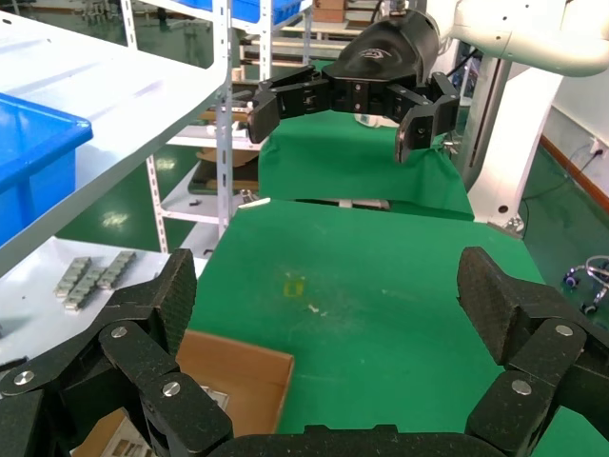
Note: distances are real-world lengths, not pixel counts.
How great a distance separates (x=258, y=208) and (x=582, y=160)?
3.008m

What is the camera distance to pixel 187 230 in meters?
2.155

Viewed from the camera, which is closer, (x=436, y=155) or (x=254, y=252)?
(x=254, y=252)

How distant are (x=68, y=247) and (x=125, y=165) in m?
0.657

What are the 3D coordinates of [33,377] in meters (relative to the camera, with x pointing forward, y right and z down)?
(0.091, -0.061, 0.034)

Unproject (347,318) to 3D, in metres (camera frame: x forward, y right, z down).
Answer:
(0.637, 0.066, 0.139)

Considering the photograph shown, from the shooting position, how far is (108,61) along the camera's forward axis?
0.652 meters

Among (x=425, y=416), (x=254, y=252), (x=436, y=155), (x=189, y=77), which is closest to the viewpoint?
(x=425, y=416)

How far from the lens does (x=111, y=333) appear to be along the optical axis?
0.104 meters

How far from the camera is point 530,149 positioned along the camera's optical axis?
177.0 centimetres

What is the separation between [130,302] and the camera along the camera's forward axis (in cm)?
12.0

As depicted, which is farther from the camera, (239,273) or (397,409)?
(239,273)

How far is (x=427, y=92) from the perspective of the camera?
0.318m

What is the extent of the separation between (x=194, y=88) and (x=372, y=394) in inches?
19.51

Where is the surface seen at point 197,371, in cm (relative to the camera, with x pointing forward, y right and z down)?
(53.4, -14.0, 18.7)

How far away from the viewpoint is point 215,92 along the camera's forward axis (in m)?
0.608

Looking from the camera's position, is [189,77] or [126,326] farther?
[189,77]

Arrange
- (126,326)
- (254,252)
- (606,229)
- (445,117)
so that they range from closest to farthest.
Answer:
(126,326) < (445,117) < (254,252) < (606,229)

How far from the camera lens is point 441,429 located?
49.3cm

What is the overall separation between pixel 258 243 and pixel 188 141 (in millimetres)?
870

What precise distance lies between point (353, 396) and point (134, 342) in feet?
1.551

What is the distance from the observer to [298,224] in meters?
0.853

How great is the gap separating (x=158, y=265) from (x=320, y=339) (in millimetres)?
465
